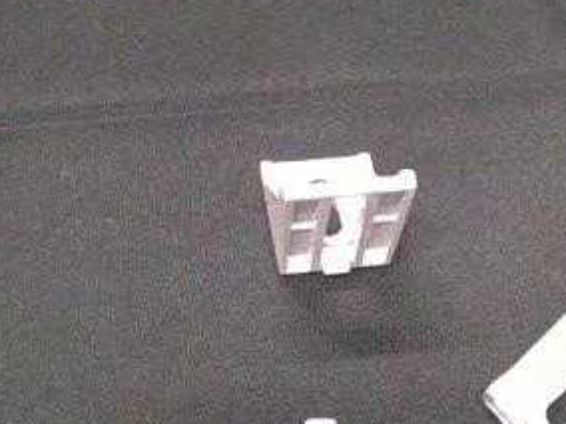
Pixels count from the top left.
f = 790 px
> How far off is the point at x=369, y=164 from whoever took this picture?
25.0 centimetres
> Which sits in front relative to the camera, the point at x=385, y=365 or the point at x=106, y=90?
The point at x=385, y=365
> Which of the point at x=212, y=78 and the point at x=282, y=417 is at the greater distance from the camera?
The point at x=212, y=78
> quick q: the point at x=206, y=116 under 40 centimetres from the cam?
Yes
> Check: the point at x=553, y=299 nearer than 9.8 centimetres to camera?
No
